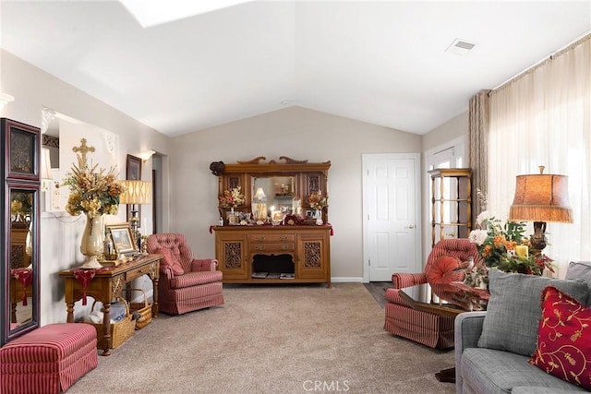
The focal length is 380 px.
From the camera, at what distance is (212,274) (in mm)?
4762

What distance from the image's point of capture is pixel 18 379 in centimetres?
254

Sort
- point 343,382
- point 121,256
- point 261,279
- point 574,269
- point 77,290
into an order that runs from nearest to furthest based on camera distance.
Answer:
point 574,269
point 343,382
point 77,290
point 121,256
point 261,279

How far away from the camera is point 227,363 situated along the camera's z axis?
3.09 metres

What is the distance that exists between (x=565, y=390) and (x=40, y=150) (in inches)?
145

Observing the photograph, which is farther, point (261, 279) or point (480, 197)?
point (261, 279)

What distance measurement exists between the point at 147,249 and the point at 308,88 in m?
3.05

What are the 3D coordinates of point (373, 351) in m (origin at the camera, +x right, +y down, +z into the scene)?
(0.68, 1.35, 3.31)

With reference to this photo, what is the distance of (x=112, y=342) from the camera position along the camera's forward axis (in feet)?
11.1

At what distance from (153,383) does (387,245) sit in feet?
14.9

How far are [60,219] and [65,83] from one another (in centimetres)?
125

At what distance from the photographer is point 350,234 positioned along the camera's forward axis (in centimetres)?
647

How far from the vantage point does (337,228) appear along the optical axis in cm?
648

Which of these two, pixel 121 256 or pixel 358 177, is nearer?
pixel 121 256

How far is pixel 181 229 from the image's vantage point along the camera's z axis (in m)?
6.50

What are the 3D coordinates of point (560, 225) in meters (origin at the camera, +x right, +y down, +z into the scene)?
(2.12, 0.23, 3.03)

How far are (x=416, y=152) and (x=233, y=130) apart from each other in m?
3.16

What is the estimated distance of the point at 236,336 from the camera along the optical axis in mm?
3734

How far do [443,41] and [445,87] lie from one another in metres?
1.05

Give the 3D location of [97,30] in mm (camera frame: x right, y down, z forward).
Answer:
(-1497, -1256, 2857)

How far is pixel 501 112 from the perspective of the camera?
3812 mm

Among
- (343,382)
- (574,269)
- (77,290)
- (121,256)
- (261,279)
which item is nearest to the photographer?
(574,269)

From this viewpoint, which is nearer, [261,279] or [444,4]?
[444,4]
